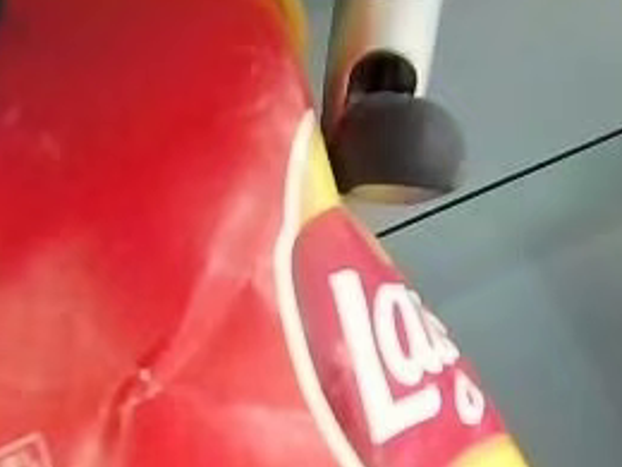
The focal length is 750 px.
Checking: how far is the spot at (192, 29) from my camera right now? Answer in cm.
7.5
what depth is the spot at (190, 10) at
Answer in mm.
76
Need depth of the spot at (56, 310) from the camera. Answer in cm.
6.7
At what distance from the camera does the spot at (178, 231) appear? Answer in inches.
2.7
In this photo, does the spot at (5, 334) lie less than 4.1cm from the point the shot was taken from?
No
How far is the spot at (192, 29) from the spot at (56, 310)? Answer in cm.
3.1
